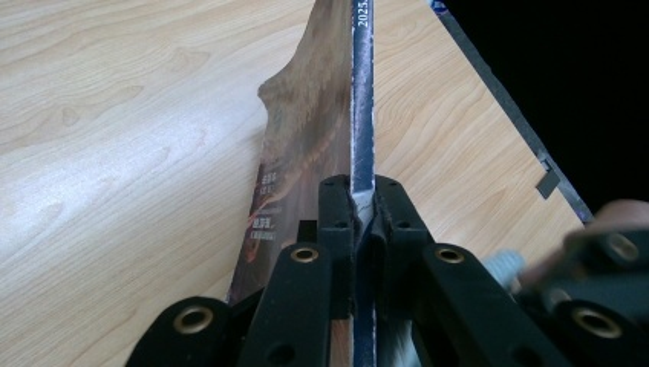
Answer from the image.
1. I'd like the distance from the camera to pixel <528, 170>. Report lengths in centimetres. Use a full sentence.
Along the camera's viewing axis, pixel <528, 170> is 42.2 cm out.
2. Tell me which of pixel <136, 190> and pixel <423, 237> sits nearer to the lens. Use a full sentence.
Of pixel <136, 190> and pixel <423, 237>, the camera is closer to pixel <423, 237>.
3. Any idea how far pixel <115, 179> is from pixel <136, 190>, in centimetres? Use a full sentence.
The estimated distance from pixel <136, 190> to pixel <115, 179> is 1.7 cm.
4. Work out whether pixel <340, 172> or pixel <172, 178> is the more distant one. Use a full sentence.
Out of pixel <340, 172> and pixel <172, 178>, the one further from the camera is pixel <172, 178>.
